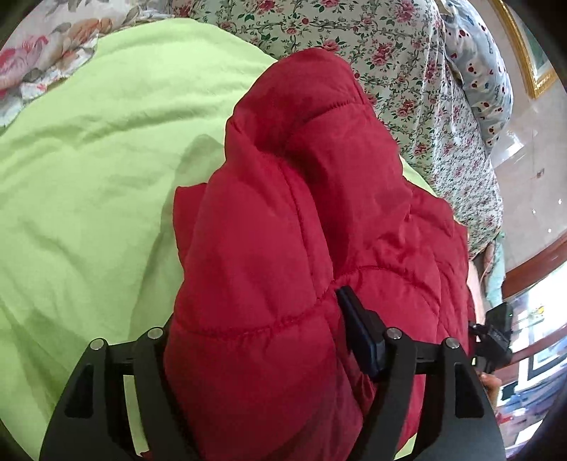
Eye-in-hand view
In camera coordinates, the red quilted jacket located at (301, 220) has a depth of 9.7 cm.
The spot at (118, 255) is at a depth of 11.8 cm.
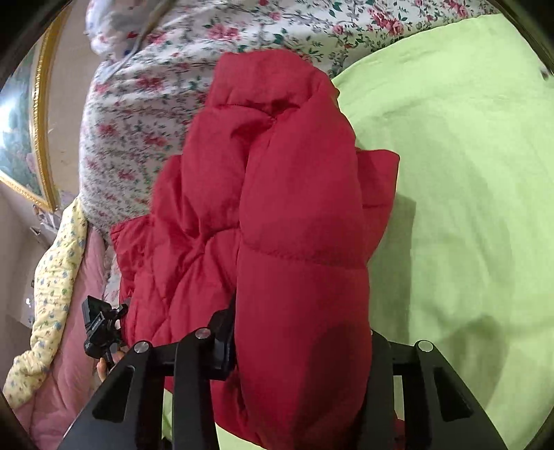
In camera coordinates, the spot at (145, 204) has a depth of 49.6 cm.
The spot at (366, 96) is at a depth of 19.7 cm.
